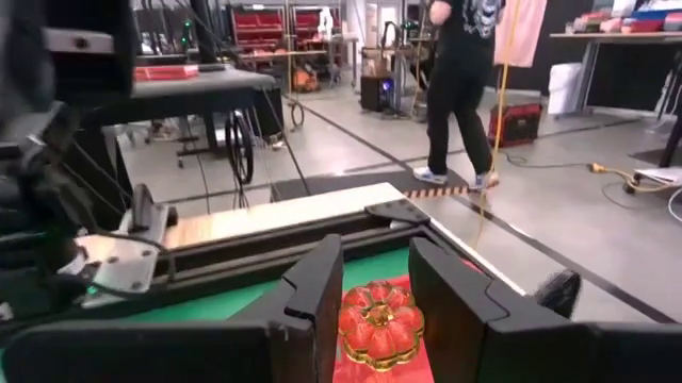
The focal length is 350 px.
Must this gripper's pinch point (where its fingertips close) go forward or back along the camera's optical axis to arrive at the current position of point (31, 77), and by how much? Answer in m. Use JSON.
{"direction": "forward", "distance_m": 0.068}

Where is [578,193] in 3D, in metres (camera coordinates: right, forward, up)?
(1.643, 2.411, -0.001)

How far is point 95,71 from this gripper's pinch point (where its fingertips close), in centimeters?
19.9

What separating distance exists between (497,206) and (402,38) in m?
3.107

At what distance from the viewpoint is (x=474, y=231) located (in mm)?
2012

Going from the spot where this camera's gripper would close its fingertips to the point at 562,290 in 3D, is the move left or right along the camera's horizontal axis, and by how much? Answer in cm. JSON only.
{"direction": "right", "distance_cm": 16.3}

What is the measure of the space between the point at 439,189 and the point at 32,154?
243.1cm

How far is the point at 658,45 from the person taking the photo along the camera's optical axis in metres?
3.747

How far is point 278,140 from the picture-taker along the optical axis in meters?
3.729

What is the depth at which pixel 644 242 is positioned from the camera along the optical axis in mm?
1834

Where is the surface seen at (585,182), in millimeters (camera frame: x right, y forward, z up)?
(1810, 2573, 79)

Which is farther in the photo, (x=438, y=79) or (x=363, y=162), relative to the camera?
(x=363, y=162)

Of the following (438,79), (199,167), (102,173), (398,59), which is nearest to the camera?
(102,173)

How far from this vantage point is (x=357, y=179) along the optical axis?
278.5cm

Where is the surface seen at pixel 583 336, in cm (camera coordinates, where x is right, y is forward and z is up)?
(2.8, 4.0, -1.7)

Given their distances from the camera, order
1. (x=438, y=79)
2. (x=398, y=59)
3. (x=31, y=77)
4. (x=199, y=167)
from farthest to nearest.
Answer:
(x=398, y=59)
(x=199, y=167)
(x=438, y=79)
(x=31, y=77)

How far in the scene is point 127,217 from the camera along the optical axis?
16.41 inches

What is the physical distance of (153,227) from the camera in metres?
0.403

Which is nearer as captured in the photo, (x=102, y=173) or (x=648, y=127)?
(x=102, y=173)

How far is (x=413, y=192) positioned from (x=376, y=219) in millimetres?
2135

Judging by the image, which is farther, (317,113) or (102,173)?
(317,113)

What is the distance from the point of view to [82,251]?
0.314m

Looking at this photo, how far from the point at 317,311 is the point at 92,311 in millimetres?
320

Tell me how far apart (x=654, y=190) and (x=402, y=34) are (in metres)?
3.328

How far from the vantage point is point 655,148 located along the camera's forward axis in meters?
3.157

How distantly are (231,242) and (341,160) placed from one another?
111.11 inches

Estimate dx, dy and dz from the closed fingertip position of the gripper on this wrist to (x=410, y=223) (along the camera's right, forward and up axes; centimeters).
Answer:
(6.6, 29.3, -1.8)
